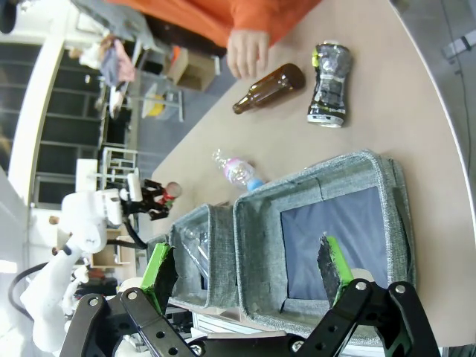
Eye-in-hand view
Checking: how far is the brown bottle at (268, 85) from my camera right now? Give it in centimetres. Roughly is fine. approximately 49 centimetres
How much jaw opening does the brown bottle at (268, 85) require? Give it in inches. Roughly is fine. approximately 2 inches
